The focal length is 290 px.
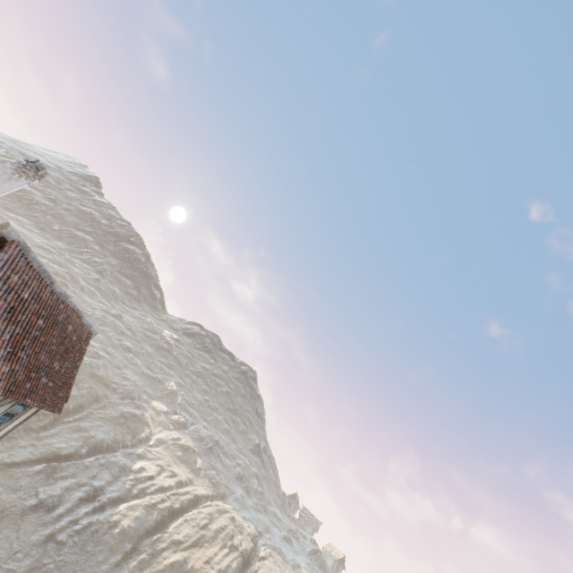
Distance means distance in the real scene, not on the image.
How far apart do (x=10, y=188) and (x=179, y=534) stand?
1480 inches

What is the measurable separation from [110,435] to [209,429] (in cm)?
3332

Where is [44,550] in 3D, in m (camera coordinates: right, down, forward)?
(-18.37, 20.00, 21.73)

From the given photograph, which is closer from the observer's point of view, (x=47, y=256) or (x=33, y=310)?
(x=33, y=310)

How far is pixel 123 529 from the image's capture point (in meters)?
27.0

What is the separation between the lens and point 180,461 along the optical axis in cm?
4488

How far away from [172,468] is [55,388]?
37.7 metres

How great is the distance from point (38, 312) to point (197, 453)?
5009 centimetres

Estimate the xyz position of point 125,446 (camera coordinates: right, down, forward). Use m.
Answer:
(-21.23, 21.11, 37.84)

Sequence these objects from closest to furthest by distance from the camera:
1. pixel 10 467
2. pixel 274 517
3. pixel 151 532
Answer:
pixel 10 467 → pixel 151 532 → pixel 274 517

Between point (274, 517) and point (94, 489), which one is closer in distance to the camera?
point (94, 489)

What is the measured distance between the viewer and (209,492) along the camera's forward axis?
141 ft

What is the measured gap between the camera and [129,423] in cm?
4138

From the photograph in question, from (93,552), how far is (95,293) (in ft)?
208

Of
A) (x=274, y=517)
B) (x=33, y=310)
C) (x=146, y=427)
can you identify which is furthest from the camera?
(x=274, y=517)

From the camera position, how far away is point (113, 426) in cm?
3822

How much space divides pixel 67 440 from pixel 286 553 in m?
39.5

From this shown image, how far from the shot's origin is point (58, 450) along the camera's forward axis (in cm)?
2894

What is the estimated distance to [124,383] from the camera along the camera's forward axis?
4909 centimetres

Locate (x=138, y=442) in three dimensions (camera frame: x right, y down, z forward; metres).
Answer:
(-20.98, 22.12, 40.56)

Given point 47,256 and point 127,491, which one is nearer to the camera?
point 127,491

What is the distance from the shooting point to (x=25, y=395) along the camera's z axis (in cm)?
990

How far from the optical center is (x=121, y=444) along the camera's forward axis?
37.2 meters
